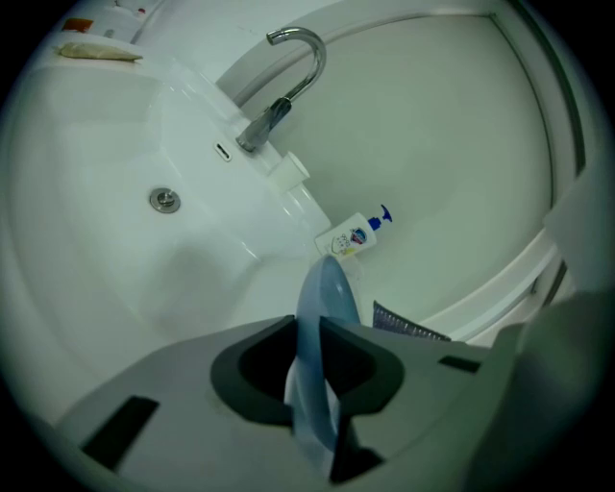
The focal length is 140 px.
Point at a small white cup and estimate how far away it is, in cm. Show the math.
Position in the image: (289, 173)
Endpoints: (275, 188), (300, 162)
Span in the image = sqrt((300 - 275)^2 + (188 - 162)^2) = 36 px
True span ≈ 7.6 cm
Depth = focal length * true span / span in the image = 140 * 7.6 / 36 = 29.6 cm
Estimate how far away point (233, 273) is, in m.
0.277
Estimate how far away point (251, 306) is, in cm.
25.0
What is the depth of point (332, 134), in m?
0.409
